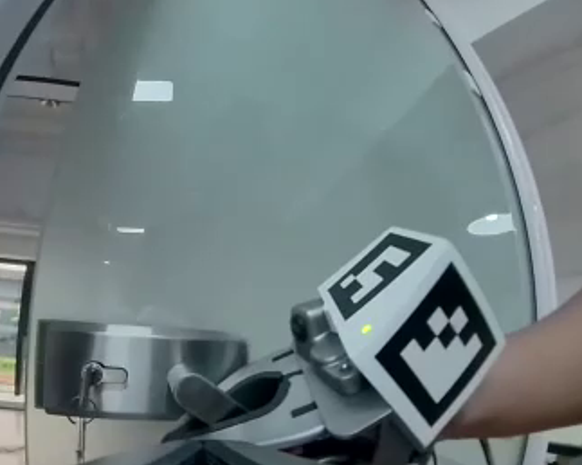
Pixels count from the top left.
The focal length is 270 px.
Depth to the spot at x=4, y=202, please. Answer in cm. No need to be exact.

203

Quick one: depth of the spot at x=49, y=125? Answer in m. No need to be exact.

2.38

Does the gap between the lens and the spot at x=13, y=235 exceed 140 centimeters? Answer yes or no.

yes

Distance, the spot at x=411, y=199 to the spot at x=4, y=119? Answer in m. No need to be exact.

3.91

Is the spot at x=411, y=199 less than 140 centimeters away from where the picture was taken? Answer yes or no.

yes

